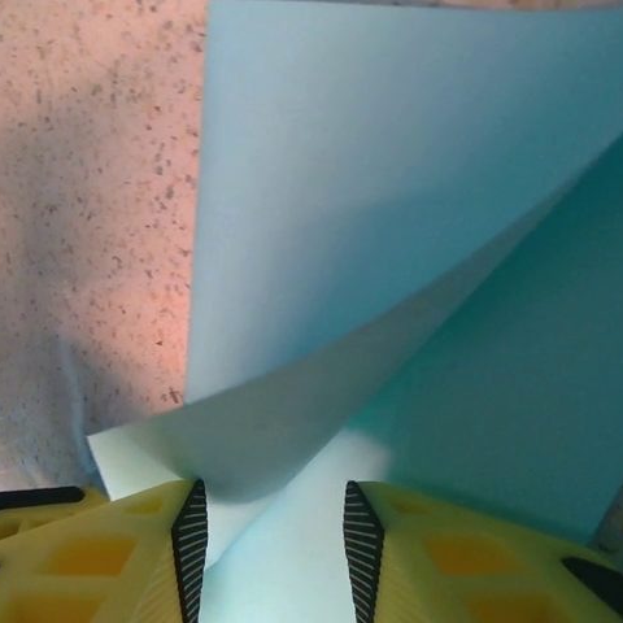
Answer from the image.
| shift to point the fingers at the paper at (388, 146) | 1.9 cm to the right, then 6.0 cm up |
| end effector to the paper at (388, 146) axial | 2.0 cm |
